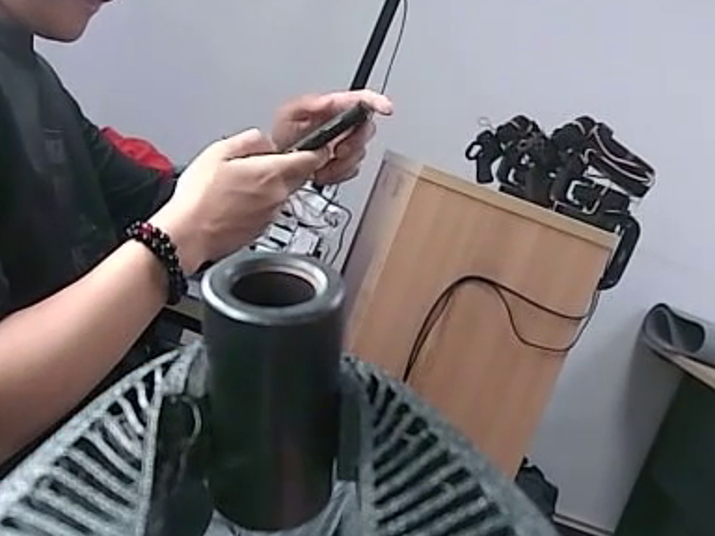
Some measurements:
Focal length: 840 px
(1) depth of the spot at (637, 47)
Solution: 2072 mm.
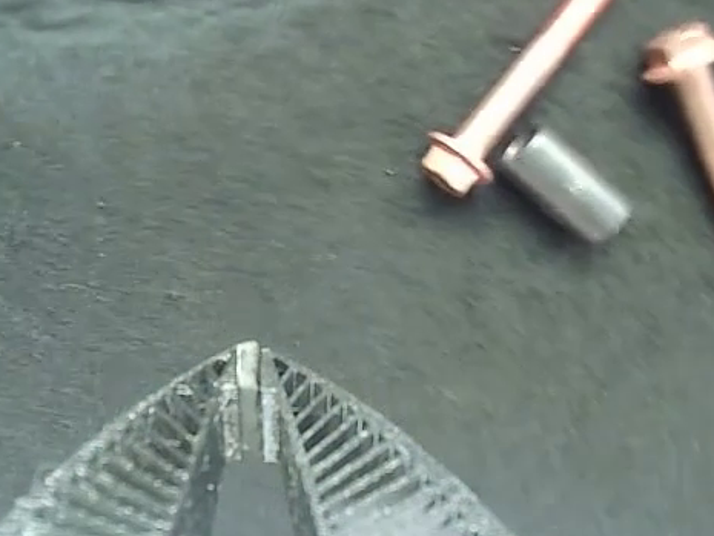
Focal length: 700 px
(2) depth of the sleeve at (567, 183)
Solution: 193 mm.
